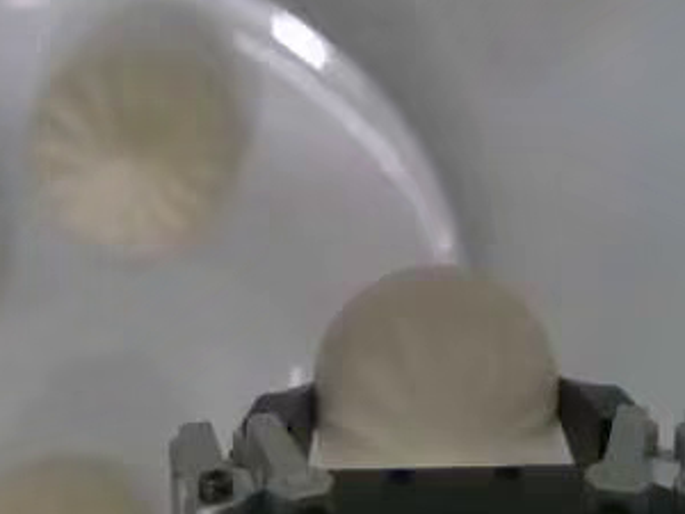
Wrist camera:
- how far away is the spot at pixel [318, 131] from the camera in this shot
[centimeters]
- Roughly 32.4 cm from the viewpoint.
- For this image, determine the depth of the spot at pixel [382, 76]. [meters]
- It's 0.342 m away.
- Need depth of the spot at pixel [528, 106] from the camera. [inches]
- 14.2 in, roughly.
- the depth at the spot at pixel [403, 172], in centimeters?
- Roughly 32.8 cm from the viewpoint.
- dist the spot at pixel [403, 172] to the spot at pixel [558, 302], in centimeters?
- Somewhere around 11.0 cm.
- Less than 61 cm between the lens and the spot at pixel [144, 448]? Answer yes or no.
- Yes
